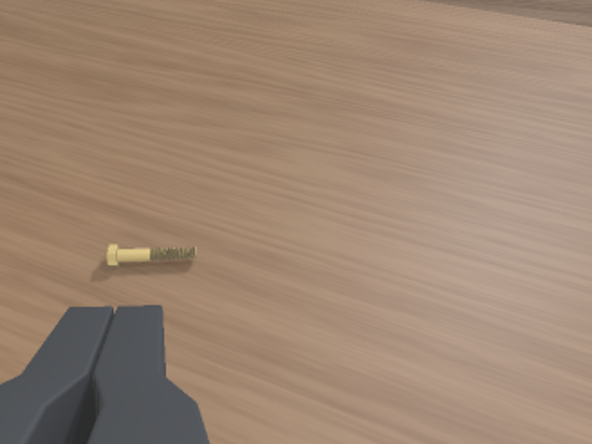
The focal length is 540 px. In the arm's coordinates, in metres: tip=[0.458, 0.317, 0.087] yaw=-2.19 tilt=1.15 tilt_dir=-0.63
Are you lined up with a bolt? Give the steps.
Bolt: at (147, 255)
Going straight down, the gripper lands at: (132, 414)
Offset right in the picture ~ -0.001 m
Offset up in the picture ~ 0.046 m
Picture right, in the arm's axes = (cos(yaw), sin(yaw)) = (cos(-2.19), sin(-2.19)) = (-0.580, -0.814)
Picture up, in the arm's axes = (-sin(yaw), cos(yaw)) = (0.814, -0.580)
Move = offset right * picture right + offset up * picture up = -0.001 * (-0.580, -0.814) + 0.046 * (0.814, -0.580) = (0.038, -0.026) m
Goal = tip + move = (0.458, 0.317) + (0.038, -0.026) = (0.496, 0.291) m
Distance to move = sqrt(0.038**2 + (-0.026)**2) = 0.046 m
Lined up (within 0.02 m)? 0.046 >= 0.02, so no
